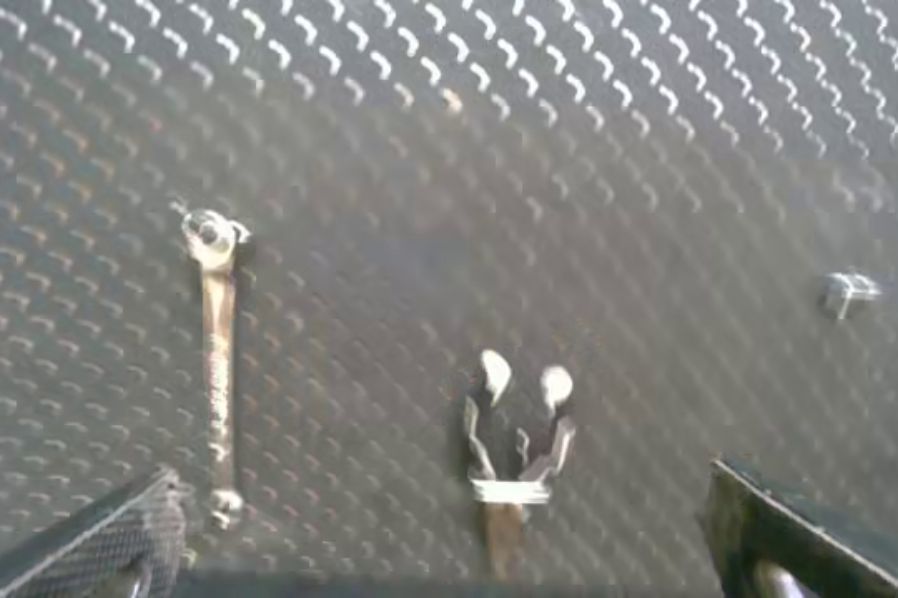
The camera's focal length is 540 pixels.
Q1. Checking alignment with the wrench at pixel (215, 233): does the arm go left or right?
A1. left

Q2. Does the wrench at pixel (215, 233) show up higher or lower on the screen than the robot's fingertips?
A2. higher

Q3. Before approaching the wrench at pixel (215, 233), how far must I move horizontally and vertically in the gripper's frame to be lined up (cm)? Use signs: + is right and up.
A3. [-13.3, -2.5]

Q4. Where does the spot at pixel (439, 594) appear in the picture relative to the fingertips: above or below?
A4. below

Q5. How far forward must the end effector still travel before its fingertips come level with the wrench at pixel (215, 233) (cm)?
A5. 20.4

